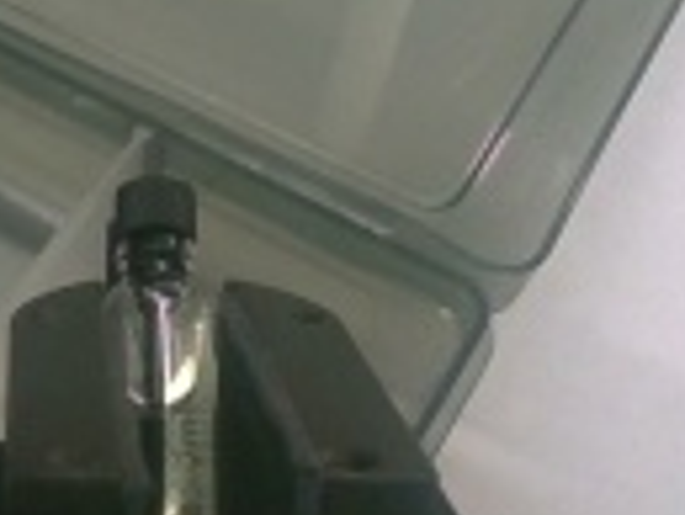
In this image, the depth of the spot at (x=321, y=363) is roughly 92 millimeters.
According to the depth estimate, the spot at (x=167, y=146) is 154 millimeters from the camera.
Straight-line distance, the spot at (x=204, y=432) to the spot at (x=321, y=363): 11 millimeters.
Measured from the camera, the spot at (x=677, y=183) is 206 millimeters away.
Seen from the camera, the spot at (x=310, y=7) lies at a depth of 210 millimeters.
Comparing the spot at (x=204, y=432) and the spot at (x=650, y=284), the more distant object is the spot at (x=650, y=284).
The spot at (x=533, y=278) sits 195 millimeters from the camera.
